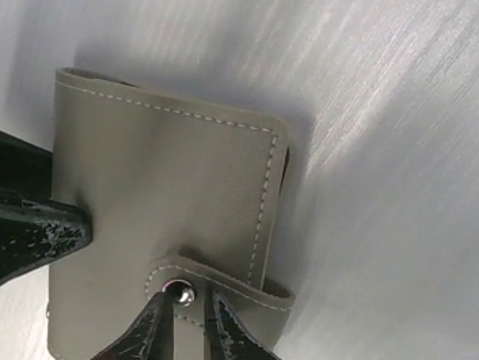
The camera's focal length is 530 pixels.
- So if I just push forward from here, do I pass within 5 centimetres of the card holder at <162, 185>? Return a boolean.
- True
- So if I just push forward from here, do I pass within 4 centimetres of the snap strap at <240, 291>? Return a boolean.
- True
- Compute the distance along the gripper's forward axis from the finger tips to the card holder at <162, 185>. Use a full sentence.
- To be level with the card holder at <162, 185>, the gripper must still advance 1.1 inches.
